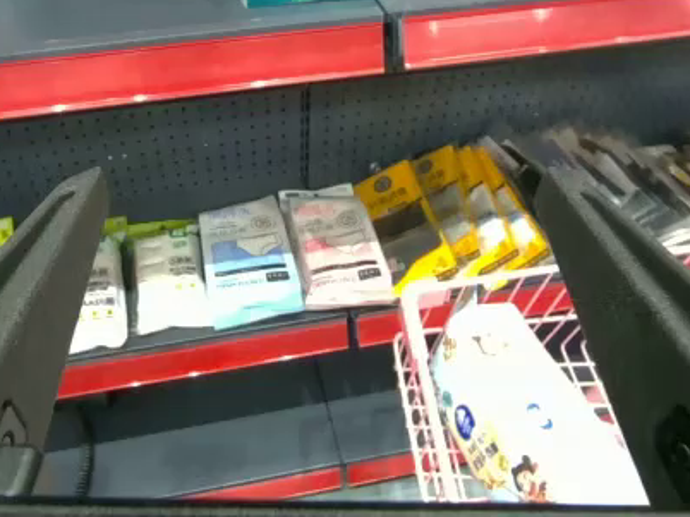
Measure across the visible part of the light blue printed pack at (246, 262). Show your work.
Actual size ≈ 11.4 cm
Endpoints: (205, 272), (290, 252)
Size in the image = sqrt((290 - 205)^2 + (272 - 252)^2) = 87 px
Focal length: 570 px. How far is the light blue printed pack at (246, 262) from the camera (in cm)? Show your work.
Distance = focal length * actual size / size in the image = 570 * 11.4 / 87 = 74.7 cm
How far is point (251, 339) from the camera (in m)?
0.71
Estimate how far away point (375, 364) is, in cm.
105.0
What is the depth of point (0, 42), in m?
0.43
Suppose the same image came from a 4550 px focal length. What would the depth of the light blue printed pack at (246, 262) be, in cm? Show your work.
Distance = focal length * actual size / size in the image = 4550 * 11.4 / 87 = 596.2 cm
